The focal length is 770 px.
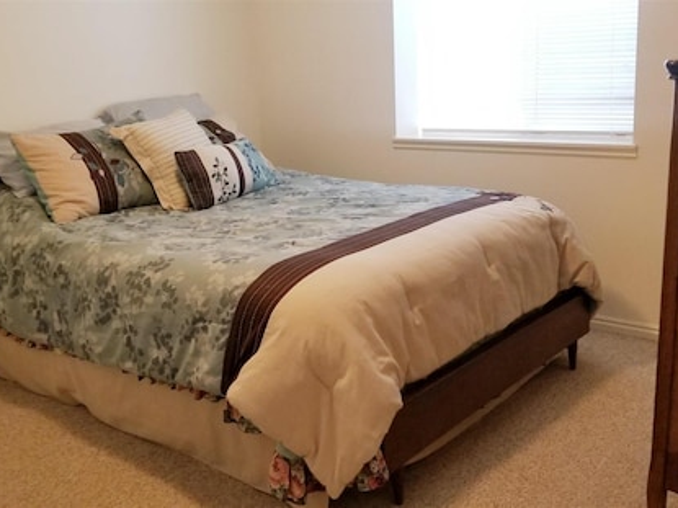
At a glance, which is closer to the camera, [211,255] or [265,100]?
[211,255]

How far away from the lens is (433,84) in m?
3.83

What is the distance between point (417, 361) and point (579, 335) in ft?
3.50

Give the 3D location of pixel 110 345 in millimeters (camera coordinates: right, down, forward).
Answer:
(-694, 277, 2327)

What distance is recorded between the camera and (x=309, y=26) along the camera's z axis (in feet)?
13.0

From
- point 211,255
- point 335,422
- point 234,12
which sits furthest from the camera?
point 234,12

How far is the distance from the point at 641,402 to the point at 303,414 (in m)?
1.36

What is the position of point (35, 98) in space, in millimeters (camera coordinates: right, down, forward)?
(-1276, -652, 3216)

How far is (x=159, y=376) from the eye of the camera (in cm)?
218

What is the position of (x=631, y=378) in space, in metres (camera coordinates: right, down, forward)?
(1.05, 0.45, 2.81)

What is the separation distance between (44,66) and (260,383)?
2.09 meters

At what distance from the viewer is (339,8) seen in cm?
381

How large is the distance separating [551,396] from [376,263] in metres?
1.03

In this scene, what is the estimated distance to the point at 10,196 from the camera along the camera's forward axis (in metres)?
2.90

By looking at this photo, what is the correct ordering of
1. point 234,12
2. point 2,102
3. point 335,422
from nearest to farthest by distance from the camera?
point 335,422 → point 2,102 → point 234,12

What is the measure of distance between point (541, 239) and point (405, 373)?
864mm

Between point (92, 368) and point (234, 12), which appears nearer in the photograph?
point (92, 368)

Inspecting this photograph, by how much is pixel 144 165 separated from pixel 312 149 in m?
1.28

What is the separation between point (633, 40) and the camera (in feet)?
10.3

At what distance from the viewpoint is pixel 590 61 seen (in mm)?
3271

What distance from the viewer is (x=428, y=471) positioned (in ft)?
7.38

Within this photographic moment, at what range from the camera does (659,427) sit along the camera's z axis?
68.8 inches
